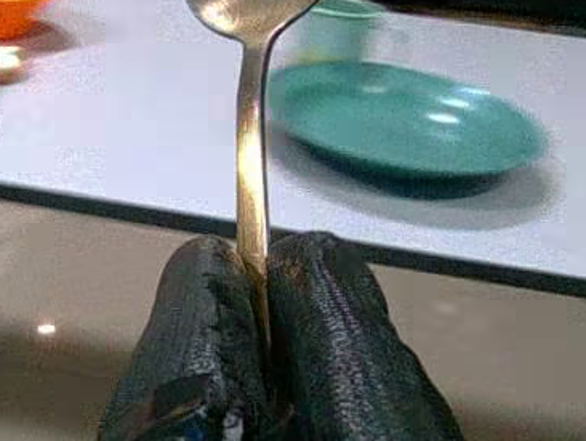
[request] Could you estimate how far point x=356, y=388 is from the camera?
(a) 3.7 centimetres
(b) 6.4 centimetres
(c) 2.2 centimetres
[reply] b
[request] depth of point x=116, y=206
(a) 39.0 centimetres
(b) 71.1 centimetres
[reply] a
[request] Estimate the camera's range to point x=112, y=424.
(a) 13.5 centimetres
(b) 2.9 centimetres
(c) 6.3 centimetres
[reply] c
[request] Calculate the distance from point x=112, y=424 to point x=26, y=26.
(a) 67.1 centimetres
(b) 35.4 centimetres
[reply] a
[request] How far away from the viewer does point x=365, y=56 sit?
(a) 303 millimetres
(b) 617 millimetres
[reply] b
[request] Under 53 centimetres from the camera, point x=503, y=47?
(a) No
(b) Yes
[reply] a
